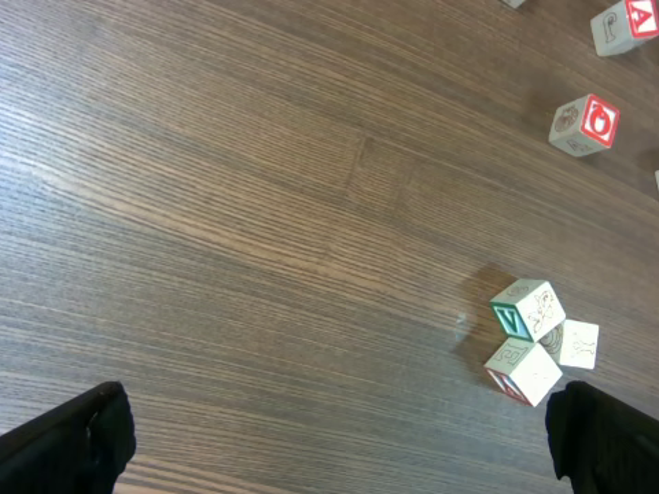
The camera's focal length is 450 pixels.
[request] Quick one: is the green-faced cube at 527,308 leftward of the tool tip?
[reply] Nope.
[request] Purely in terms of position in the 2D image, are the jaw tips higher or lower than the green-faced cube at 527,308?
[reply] The jaw tips are lower in the 2D image.
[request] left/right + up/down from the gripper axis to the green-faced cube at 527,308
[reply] Shift 4.6 in right and 3.4 in down.
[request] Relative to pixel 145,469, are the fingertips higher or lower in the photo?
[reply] The fingertips are higher in the photo.
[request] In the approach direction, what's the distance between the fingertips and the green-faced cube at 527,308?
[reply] Something like 6.6 in.
